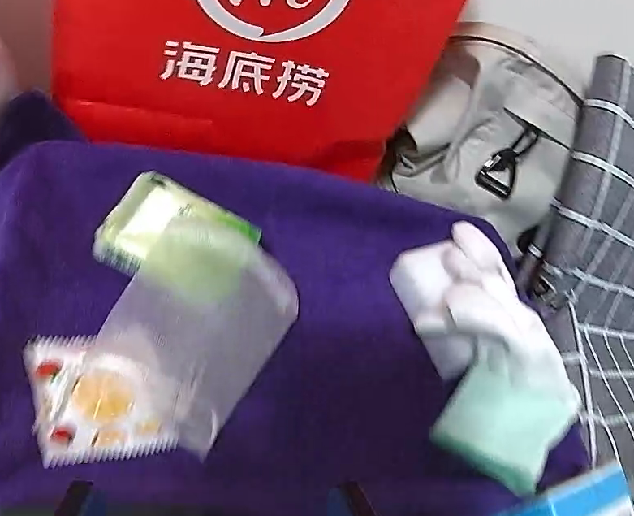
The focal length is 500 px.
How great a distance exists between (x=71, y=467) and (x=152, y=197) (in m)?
0.149

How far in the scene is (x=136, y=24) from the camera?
0.244 metres

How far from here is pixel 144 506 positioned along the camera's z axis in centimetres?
13.6

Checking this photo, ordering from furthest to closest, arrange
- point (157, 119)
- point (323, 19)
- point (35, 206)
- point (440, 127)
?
point (440, 127)
point (157, 119)
point (323, 19)
point (35, 206)

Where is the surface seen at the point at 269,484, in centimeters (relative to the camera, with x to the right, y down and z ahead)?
(-1.9, 9.9, 20.3)

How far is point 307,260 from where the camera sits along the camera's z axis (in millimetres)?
318

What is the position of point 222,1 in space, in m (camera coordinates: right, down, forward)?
(-0.043, -0.142, 0.243)

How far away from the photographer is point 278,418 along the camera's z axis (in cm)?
24.0

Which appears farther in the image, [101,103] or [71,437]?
[101,103]

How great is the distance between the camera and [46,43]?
0.259 m

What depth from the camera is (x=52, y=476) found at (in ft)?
0.521

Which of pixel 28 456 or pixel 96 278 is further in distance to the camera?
pixel 96 278

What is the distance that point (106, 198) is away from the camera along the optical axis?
0.882ft

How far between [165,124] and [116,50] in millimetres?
60

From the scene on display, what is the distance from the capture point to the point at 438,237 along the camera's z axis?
0.366 metres

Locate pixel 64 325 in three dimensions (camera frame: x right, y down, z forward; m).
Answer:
(-0.121, 0.030, 0.218)

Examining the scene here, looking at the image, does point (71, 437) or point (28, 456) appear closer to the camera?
point (28, 456)

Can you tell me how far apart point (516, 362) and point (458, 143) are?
0.182 m

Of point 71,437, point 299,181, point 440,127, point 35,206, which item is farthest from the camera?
point 440,127

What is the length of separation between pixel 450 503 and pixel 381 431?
0.060 meters

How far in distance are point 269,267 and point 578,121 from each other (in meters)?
0.268

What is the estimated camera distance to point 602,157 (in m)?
0.310

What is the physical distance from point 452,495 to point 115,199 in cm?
24.1
